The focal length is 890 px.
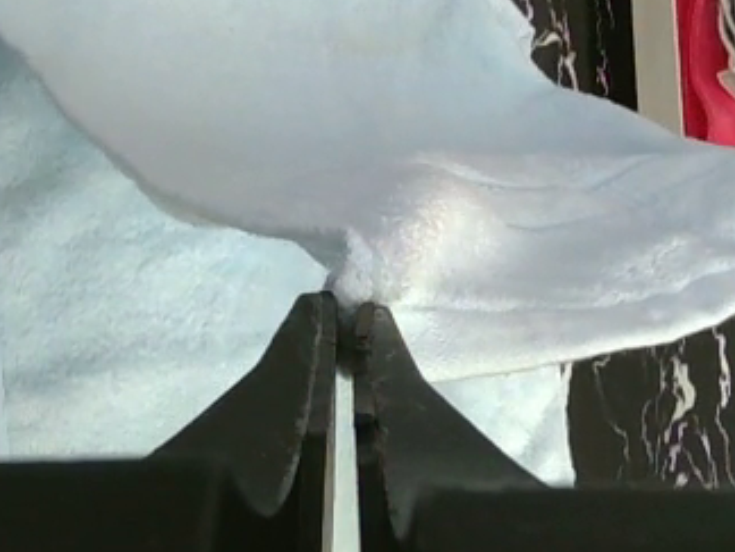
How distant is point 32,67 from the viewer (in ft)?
1.099

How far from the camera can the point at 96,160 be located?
1.203 feet

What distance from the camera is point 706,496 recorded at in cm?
3.5

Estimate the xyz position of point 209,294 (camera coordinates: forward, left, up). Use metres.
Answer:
(0.398, 0.071, -0.008)

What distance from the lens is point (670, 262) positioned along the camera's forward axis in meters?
0.228

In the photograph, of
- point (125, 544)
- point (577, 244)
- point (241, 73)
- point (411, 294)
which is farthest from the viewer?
point (241, 73)

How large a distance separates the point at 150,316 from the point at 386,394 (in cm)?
29.7

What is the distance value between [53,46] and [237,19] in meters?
0.086

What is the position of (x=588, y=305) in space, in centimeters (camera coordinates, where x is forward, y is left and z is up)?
(20.5, -5.1, -0.6)

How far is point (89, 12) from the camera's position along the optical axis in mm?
349

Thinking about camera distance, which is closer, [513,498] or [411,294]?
[513,498]

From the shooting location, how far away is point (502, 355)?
0.605 feet

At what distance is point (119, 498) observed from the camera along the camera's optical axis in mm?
34

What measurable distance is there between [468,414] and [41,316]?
0.777 feet

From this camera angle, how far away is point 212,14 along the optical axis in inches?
15.05

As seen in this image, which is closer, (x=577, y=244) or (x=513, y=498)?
(x=513, y=498)

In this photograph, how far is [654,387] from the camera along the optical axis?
1.971ft

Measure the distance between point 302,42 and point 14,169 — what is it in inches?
5.58

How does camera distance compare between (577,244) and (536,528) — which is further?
(577,244)

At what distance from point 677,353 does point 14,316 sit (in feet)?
1.469

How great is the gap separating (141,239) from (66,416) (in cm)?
7.9

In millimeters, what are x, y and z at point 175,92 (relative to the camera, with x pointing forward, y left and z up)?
(354, 78, 75)

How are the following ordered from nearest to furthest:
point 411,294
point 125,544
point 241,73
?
point 125,544 < point 411,294 < point 241,73
